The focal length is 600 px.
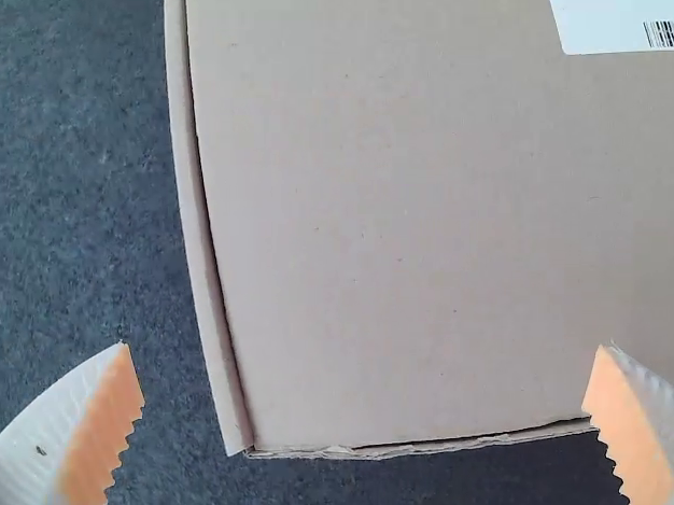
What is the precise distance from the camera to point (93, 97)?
26.1 cm

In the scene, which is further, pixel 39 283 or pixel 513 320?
pixel 39 283

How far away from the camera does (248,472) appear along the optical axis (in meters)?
0.23

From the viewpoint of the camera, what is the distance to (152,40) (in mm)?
252

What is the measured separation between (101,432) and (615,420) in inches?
4.05

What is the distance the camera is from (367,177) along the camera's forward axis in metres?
0.14

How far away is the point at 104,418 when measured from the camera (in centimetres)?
10.6

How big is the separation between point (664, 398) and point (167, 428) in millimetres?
209

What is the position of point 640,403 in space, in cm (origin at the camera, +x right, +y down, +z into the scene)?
(5.6, 2.8, 9.5)

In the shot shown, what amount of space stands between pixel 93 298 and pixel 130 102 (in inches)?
3.65

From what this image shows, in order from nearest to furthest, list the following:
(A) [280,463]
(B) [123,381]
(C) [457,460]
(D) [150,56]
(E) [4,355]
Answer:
(B) [123,381], (C) [457,460], (A) [280,463], (D) [150,56], (E) [4,355]

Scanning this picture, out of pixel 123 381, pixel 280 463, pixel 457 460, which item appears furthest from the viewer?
pixel 280 463

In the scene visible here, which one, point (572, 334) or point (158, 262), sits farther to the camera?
point (158, 262)

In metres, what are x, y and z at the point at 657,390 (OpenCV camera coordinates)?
(0.062, 0.027, 0.098)

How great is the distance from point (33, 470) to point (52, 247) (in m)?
0.21

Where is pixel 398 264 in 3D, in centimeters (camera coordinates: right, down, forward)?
(1.4, 0.3, 13.6)

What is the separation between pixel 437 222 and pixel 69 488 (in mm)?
97

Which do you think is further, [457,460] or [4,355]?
[4,355]

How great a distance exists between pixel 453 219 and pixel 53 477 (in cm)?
10.1

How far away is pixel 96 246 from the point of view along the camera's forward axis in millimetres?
256

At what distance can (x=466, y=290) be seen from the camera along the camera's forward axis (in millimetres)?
133

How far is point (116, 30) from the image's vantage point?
0.26 metres

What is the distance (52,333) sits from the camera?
0.26 m
